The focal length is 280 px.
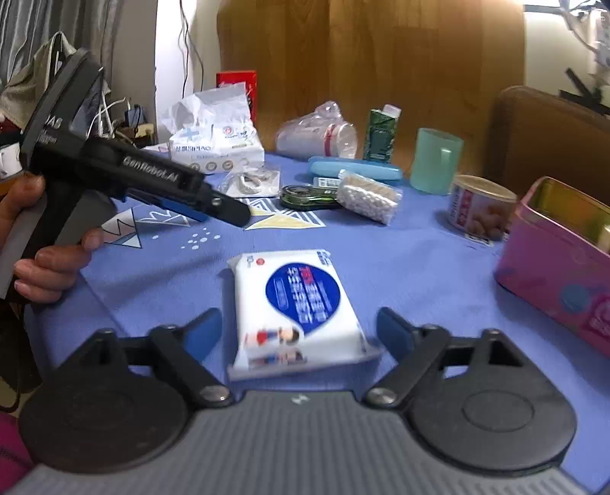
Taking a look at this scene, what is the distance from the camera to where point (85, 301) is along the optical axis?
0.552ft

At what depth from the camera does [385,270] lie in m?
0.22

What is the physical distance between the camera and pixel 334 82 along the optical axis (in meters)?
0.56

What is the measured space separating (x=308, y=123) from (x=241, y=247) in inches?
15.53

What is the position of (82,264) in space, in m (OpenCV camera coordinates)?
(-0.154, 0.014, 0.162)

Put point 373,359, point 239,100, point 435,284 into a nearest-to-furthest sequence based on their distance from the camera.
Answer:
point 373,359 → point 435,284 → point 239,100

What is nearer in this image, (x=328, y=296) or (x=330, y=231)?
(x=328, y=296)

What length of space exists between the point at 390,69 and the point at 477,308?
0.51 m

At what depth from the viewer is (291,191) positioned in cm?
33.0

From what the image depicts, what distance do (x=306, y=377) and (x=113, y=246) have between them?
0.22m

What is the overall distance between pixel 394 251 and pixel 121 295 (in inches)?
8.95

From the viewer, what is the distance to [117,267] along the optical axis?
210 millimetres

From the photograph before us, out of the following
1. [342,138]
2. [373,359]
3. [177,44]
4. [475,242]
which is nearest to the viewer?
[373,359]

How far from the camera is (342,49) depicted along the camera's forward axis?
1.664ft

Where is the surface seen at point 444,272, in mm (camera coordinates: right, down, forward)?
(123, 23, 215)

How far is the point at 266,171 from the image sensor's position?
41.4 centimetres

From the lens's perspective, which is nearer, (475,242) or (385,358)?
(385,358)

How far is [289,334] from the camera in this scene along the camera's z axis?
0.14 metres

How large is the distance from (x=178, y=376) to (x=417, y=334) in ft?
0.25

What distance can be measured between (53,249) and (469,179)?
0.43 meters

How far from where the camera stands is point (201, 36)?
27.34 inches

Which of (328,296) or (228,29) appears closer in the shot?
(328,296)

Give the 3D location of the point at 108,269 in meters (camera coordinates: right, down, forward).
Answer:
(-0.164, 0.021, 0.207)
